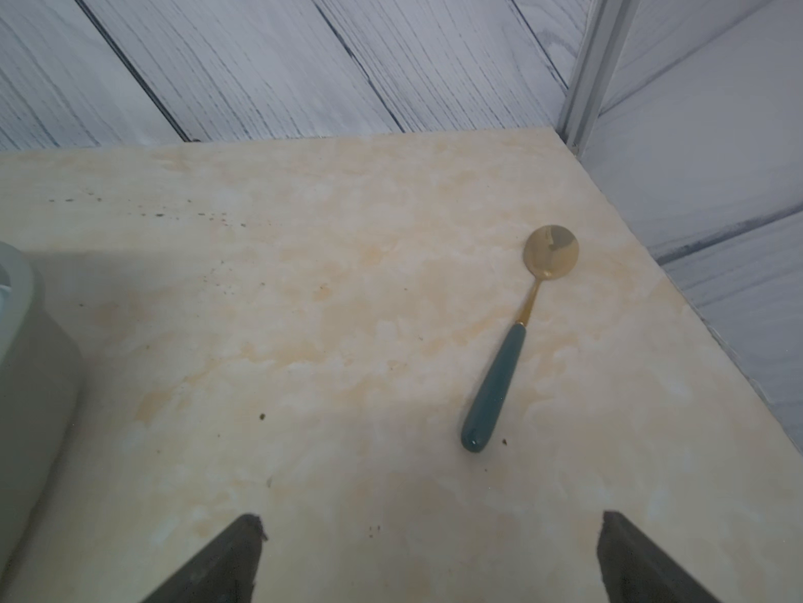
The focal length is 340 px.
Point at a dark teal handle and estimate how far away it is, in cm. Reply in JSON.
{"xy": [484, 412], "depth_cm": 18.5}
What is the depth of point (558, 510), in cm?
17.0
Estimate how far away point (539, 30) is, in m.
0.352
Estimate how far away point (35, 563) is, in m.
0.147
